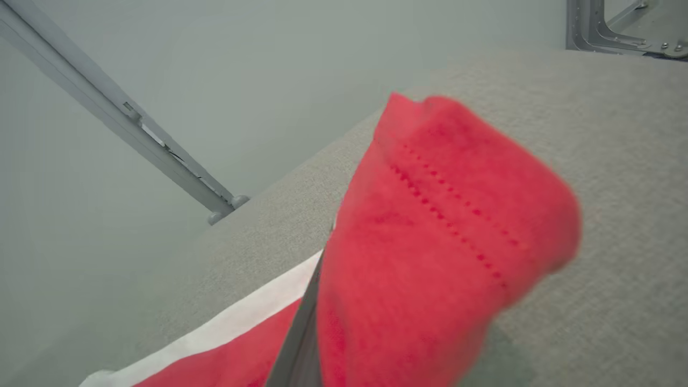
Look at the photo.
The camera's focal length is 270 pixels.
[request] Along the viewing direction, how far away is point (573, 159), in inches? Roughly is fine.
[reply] It's about 6in away.
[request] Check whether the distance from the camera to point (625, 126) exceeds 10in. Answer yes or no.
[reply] No.
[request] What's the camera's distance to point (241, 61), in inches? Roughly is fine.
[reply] Depth: 19in.
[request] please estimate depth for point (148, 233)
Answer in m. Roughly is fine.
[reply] Looks like 0.60m.
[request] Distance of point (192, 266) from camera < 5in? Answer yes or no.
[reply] No.
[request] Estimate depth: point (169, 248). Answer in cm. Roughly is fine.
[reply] Estimated at 63cm.
